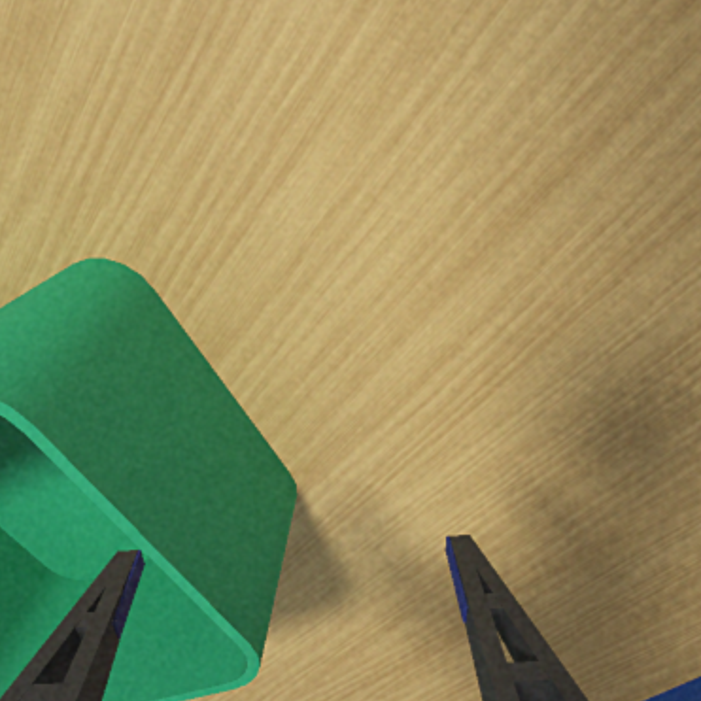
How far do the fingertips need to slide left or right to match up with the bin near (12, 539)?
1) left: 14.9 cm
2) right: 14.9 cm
1
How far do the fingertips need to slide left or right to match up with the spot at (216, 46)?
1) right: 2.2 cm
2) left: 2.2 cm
2
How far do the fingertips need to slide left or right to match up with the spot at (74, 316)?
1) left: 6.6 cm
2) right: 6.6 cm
1
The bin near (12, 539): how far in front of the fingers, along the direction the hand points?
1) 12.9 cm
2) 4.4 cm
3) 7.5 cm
1
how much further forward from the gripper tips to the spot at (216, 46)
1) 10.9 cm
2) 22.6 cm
1
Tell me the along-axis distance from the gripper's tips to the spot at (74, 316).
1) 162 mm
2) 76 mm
2
